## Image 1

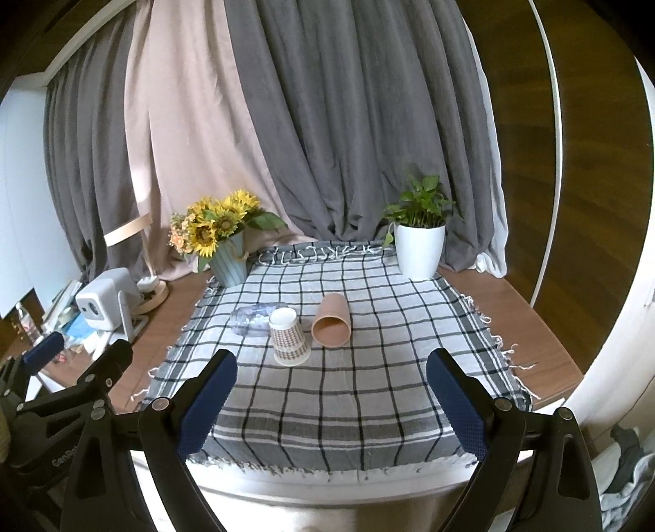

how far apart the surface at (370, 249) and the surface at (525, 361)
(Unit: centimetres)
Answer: 58.2 centimetres
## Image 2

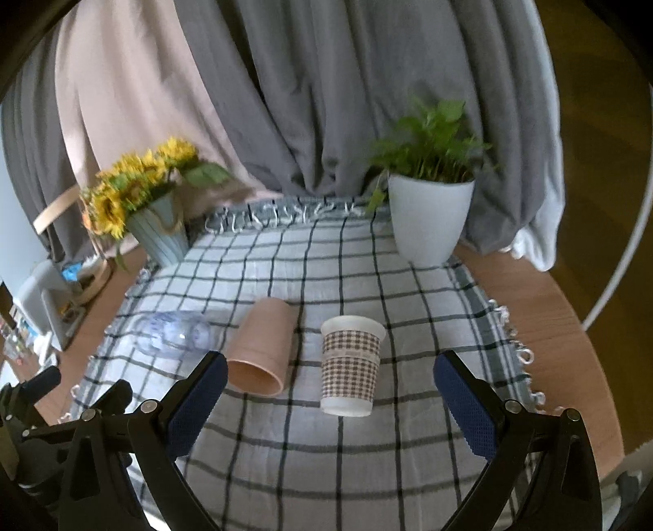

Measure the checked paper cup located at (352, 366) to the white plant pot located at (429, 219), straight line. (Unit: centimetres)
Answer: 24.2 centimetres
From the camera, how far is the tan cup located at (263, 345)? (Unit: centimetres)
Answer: 24.8 centimetres
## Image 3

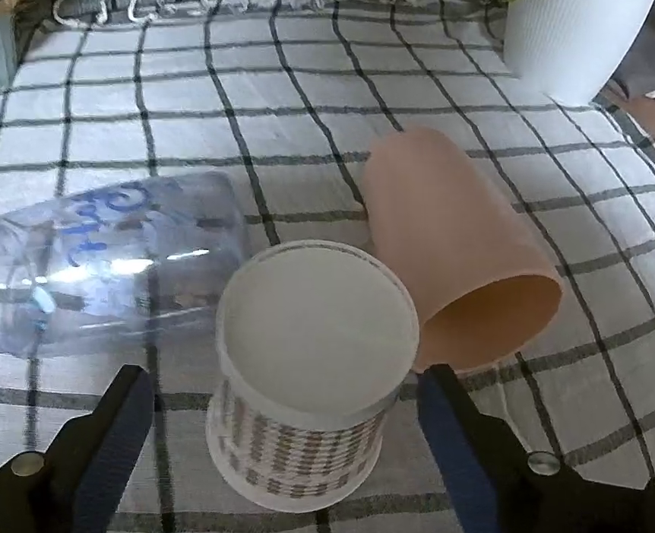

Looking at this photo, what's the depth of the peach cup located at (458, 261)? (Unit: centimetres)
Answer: 16.9 centimetres
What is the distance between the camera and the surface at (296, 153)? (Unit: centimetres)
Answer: 29.2 centimetres
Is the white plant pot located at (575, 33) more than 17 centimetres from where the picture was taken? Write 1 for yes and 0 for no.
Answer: 1
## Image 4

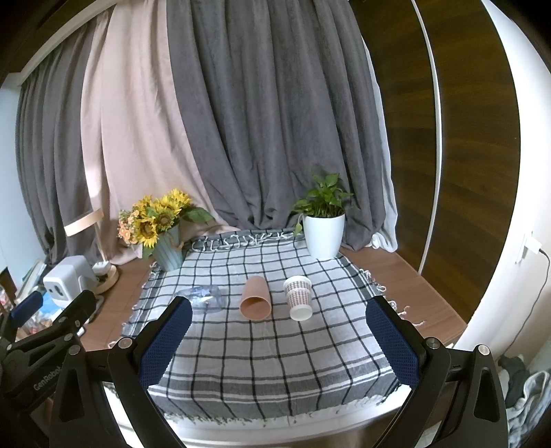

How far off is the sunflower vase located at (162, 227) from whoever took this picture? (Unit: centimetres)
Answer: 57.1 centimetres
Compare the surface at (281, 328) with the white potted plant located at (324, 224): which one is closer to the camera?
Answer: the surface at (281, 328)
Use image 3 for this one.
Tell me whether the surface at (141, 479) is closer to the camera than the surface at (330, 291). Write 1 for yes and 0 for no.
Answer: 0
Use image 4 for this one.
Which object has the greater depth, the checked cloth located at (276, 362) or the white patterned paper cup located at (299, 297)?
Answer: the white patterned paper cup
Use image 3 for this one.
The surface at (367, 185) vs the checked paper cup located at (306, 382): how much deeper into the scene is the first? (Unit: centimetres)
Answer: 12.9 centimetres
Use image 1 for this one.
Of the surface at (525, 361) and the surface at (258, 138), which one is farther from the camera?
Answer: the surface at (258, 138)
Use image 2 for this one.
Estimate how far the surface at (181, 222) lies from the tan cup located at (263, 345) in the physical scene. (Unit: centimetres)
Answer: 39.8 centimetres
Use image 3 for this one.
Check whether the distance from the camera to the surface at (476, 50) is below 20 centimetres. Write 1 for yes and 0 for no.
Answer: 0
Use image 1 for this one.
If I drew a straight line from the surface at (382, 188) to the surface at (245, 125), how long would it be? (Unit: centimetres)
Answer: 48.1 centimetres
